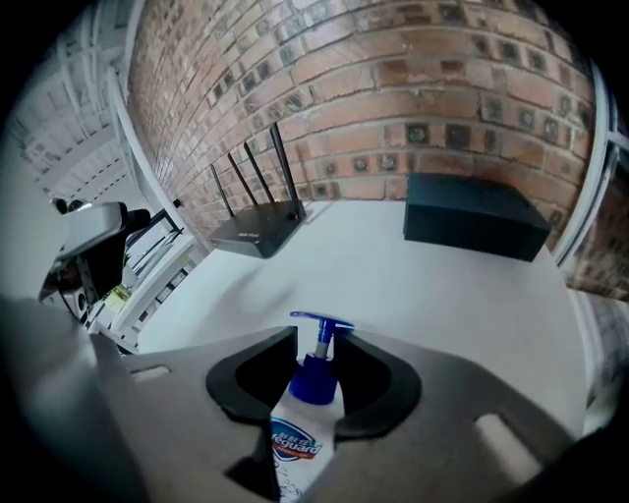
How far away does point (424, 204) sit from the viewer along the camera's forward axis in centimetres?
17.2

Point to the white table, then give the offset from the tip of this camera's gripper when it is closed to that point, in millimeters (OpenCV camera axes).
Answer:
(413, 285), offset (132, -11, 60)

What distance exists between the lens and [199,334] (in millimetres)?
193

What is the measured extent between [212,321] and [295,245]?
0.682 feet

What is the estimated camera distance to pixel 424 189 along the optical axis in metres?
0.200

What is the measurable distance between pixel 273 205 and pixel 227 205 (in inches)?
7.10

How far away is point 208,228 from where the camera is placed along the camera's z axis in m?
1.164

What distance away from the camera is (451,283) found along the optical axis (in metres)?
0.148

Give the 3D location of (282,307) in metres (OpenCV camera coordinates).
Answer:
(-0.045, 0.078, 0.198)

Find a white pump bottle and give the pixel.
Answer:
[295,437]

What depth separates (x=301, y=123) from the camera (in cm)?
29.3

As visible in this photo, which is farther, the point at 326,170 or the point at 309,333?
the point at 326,170

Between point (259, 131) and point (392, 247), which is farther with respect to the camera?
point (259, 131)

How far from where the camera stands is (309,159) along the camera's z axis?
35.7 cm

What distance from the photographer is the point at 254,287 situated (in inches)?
9.54

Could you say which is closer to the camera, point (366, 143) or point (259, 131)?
point (366, 143)

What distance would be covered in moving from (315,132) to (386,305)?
0.384 m

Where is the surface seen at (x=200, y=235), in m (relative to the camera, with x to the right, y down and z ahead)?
(-1.337, -0.199, 1.486)

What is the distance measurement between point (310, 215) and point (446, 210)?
0.968 ft
